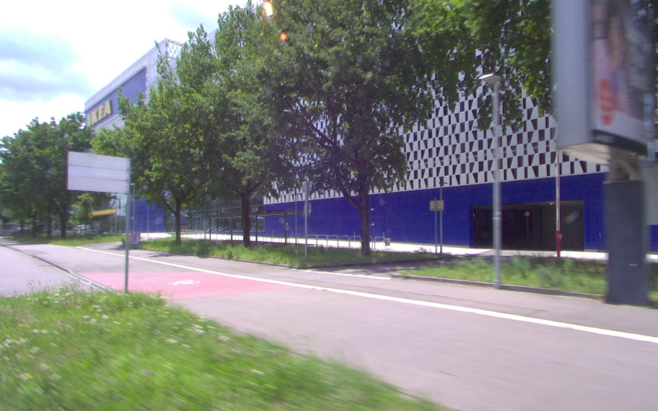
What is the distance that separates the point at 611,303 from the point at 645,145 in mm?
2911

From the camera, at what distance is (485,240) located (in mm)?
39143

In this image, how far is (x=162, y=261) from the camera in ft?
61.9

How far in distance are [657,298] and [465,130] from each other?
24663mm

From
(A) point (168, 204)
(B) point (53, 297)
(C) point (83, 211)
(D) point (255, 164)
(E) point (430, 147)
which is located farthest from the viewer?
(C) point (83, 211)

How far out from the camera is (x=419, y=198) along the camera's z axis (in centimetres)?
3364

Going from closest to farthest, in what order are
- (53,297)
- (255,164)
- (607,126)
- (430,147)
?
(607,126) < (53,297) < (255,164) < (430,147)

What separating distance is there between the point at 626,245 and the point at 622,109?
7.58 ft

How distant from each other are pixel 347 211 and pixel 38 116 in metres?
40.6

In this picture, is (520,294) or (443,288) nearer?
(520,294)

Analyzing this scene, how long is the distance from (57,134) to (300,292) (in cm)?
5346

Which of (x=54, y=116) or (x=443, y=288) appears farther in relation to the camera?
(x=54, y=116)

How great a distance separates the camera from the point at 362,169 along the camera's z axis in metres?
19.7

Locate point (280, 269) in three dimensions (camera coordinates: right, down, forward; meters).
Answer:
(-1.71, 2.19, 14.66)

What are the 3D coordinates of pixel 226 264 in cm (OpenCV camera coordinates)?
(-421, 233, 1715)

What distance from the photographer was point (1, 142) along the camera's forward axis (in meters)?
49.2

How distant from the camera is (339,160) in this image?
921 inches

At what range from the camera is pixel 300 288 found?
1012 cm

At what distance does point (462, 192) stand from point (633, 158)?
2417cm

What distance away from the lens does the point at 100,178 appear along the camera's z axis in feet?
27.5

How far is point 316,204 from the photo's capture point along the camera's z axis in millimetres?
42803

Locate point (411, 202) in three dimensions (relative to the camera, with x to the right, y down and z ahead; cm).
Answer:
(693, -23, 3421)

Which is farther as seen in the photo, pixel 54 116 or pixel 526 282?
pixel 54 116
